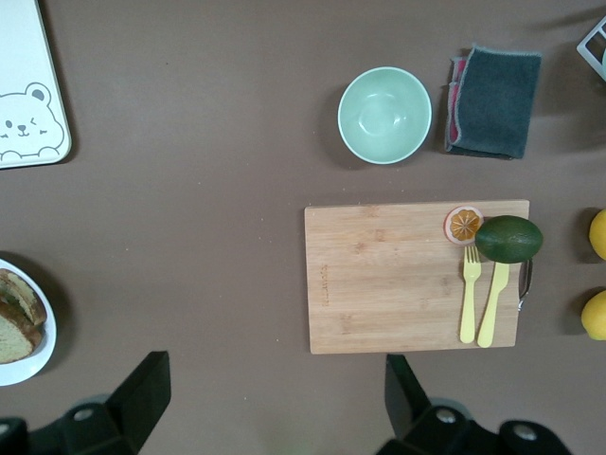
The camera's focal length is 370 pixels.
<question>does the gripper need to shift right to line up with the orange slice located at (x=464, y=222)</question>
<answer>Yes</answer>
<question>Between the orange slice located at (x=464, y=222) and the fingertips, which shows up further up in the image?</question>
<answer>The orange slice located at (x=464, y=222)</answer>
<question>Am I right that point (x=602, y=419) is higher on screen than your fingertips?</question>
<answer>No</answer>
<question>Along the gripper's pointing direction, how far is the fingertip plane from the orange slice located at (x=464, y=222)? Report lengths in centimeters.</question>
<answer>Around 37.3 centimeters</answer>
